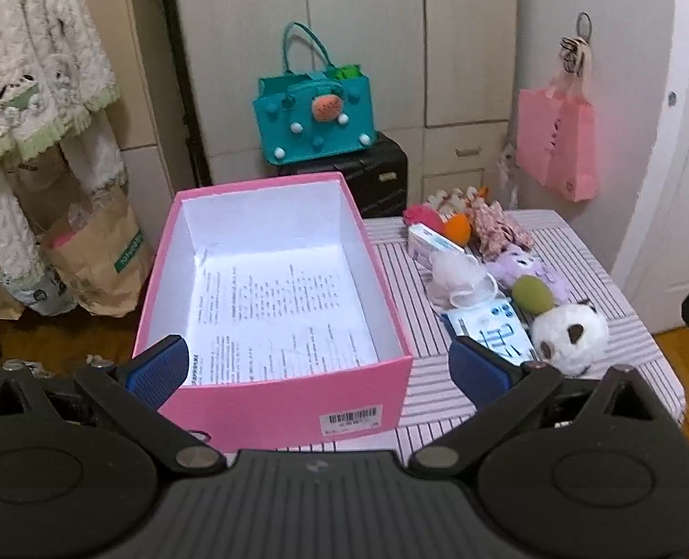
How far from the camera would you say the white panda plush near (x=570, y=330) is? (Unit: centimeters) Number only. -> 33.1
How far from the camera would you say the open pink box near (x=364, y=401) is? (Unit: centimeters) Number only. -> 29.1
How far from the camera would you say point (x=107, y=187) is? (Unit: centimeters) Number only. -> 107.9
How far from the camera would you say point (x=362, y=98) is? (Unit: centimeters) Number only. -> 92.8
